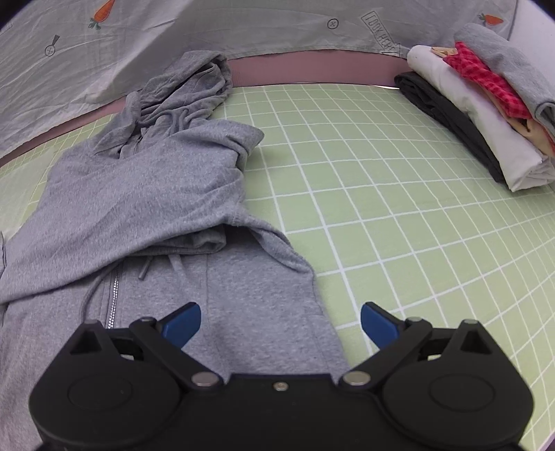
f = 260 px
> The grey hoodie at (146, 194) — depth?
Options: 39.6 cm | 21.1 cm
21.1 cm
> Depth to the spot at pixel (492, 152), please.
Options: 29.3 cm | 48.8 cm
29.3 cm
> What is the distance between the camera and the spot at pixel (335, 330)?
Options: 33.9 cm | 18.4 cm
18.4 cm
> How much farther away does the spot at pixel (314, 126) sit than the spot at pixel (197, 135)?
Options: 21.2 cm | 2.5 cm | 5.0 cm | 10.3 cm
10.3 cm
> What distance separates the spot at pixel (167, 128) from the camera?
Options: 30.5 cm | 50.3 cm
30.5 cm
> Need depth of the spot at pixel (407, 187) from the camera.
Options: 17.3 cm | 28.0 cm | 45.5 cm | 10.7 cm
28.0 cm
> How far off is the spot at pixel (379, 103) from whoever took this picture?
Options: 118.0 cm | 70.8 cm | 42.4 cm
42.4 cm
